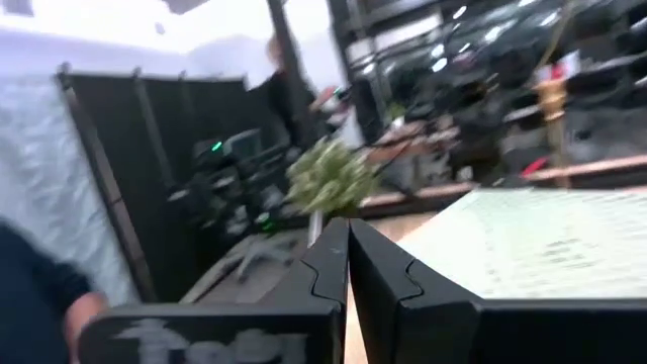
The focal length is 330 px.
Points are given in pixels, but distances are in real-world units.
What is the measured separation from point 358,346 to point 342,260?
0.368 m

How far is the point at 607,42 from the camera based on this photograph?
3225 mm

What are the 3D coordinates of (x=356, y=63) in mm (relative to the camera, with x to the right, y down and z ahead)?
(396, -1338, 3782)

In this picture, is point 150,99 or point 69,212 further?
point 150,99

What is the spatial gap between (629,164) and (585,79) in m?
3.455

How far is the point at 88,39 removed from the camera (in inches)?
88.48

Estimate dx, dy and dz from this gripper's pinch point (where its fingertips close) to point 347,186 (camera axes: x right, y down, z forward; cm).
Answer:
(3.8, -0.5, 53.1)

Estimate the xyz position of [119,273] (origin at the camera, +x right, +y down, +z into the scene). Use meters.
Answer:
(-1.241, 0.577, 2.006)

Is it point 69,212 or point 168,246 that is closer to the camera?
point 69,212

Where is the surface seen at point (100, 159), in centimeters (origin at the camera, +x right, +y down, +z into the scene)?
(-136.4, -12.5, 201.3)

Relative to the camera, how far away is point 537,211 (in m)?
0.318

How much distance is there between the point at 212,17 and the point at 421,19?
2212mm

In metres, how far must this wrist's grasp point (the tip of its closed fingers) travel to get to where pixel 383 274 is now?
0.040

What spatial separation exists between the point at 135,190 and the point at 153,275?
1.929 feet

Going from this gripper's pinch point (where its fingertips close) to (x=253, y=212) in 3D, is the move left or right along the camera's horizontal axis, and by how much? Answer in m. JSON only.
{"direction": "left", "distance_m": 0.202}

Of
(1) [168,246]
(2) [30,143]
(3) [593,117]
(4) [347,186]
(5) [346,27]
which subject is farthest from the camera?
(5) [346,27]

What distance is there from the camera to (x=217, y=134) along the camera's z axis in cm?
306.7

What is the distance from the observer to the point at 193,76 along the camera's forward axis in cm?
313.1

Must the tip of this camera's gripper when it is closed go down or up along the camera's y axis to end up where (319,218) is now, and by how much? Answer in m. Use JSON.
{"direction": "down", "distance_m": 0.072}

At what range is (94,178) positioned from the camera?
77.53 inches

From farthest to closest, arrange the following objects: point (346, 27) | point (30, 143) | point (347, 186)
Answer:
point (346, 27), point (30, 143), point (347, 186)

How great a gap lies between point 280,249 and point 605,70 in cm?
359.2

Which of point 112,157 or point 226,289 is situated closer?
point 112,157

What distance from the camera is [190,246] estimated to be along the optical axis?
2.606 meters

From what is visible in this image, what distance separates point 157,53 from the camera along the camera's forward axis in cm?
278.0

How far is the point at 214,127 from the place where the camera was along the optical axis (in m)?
3.042

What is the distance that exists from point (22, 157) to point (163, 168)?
86.7 centimetres
